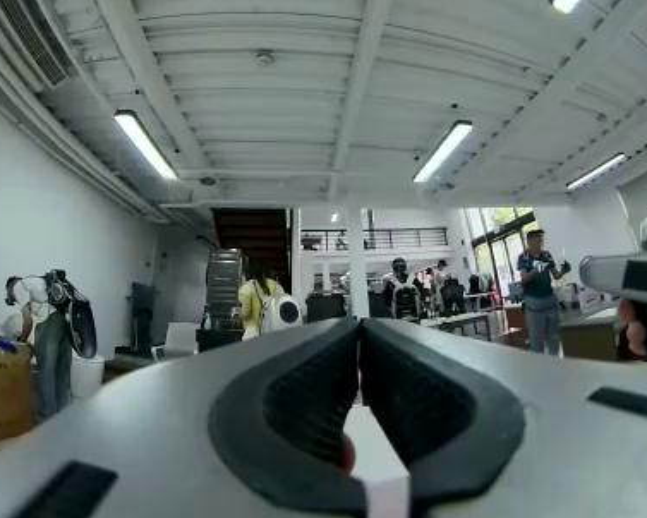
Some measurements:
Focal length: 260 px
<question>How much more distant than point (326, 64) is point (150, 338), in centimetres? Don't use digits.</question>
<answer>two hundred sixty-two centimetres</answer>
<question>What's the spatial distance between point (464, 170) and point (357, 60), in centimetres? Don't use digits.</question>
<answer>two hundred fifty-eight centimetres</answer>
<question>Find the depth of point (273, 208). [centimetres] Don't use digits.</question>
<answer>four hundred seventeen centimetres</answer>
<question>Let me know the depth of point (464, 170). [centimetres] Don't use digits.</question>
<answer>three hundred twenty-eight centimetres</answer>
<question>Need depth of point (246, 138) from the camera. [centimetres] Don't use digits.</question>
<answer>two hundred sixty-six centimetres</answer>
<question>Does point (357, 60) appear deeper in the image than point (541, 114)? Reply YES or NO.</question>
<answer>NO</answer>
